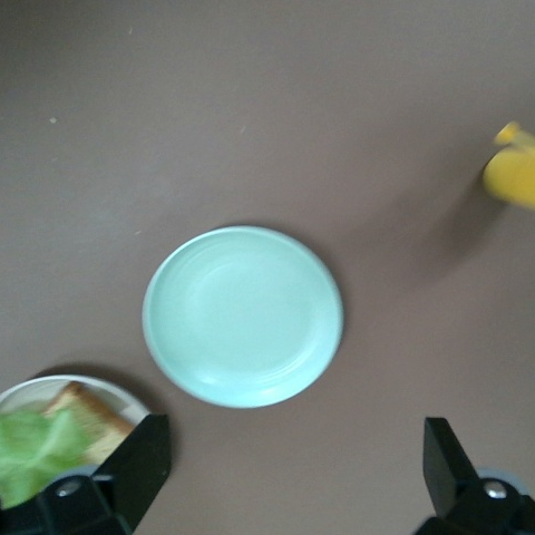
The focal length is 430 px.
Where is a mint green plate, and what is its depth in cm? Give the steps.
Position in the image: (242, 314)
Endpoints: (143, 317), (342, 317)
Size in pixels = 342 - 143 = 199 px
Actual size ≈ 20.3 cm
Depth = focal length · actual size / size in pixels = 430 · 20.3 / 199 = 43.9 cm
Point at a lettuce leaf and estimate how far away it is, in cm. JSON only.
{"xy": [21, 448], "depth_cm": 46.8}
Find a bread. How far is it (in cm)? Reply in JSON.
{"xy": [98, 420], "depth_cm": 47.1}
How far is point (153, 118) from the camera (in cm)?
40.7
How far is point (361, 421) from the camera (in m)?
0.517
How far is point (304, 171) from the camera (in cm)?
43.0
